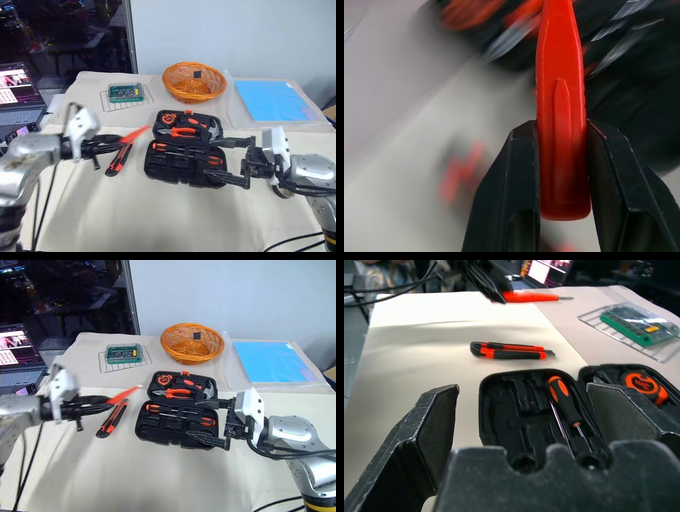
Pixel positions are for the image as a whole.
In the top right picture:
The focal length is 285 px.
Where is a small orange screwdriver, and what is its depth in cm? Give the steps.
Location: (560, 121)
Opposite edges: (536, 88), (585, 86)
Size in the image = sqrt((585 - 536)^2 + (88 - 86)^2) = 49 px
Physical size: about 1.7 cm
Depth = focal length * physical size / size in the image = 285 * 1.7 / 49 = 9.9 cm
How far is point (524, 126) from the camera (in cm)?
9.3
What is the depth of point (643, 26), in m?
0.27
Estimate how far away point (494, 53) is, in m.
0.25
